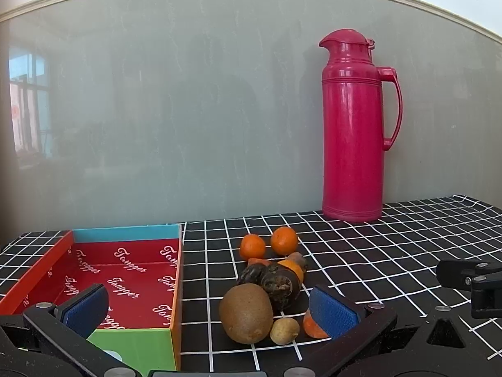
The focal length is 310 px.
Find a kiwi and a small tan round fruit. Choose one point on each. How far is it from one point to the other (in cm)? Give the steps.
Kiwi: at (245, 308), depth ≈ 25.9 cm
Small tan round fruit: at (284, 332), depth ≈ 25.4 cm
Gap across the image ≈ 4.2 cm
Depth gap = 25.9 − 25.4 = 0.5 cm
Straight-line distance = √(gap across the image² + depth gap²) = √(4.2² + 0.5²) = 4.2 cm
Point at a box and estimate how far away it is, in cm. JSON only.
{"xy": [138, 262], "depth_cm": 44.5}
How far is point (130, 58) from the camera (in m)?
0.572
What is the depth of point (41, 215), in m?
0.647
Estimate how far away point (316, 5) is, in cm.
55.2
